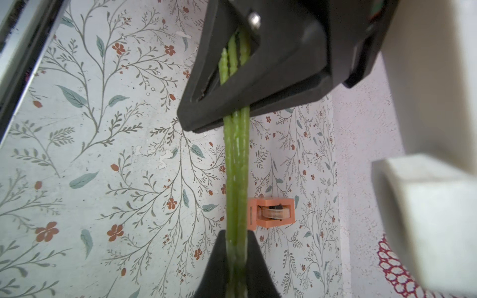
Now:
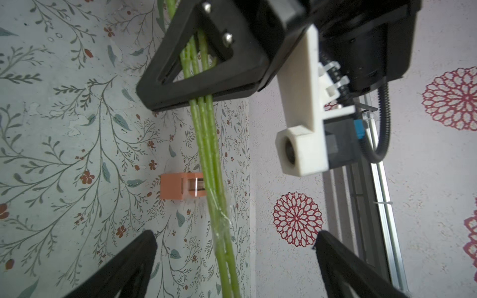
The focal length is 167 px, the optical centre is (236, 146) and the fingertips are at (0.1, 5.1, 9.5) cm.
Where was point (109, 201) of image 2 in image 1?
[188, 224]
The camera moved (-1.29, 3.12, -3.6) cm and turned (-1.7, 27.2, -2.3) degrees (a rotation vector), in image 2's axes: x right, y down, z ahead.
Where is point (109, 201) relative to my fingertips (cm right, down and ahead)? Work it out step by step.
Same point in image 1: (188, 224)
Lens distortion: small
With the camera's turn undone = (188, 224) rotated by (1.7, -27.2, 2.3) degrees = (76, 237)
Shift in y = 237 - 201 = 36 px
Pixels from centre = 237 - 146 = 91 px
Depth = (focal length * move down - pixels from centre * move ahead) / shift = (167 * 3.12 - 91 * (-3.6)) / 36 = (521.04 - (-327.6)) / 36 = 848.64 / 36 = 23.6 cm
Right of the camera ≈ -18.2 cm
Down from the camera ≈ 7.4 cm
Offset = (right, down, depth) - fingertips = (-18.2, 7.4, 23.6) - (0.1, 5.1, 9.5) = (-18.3, 2.3, 14.1) cm
Between the fingers? no
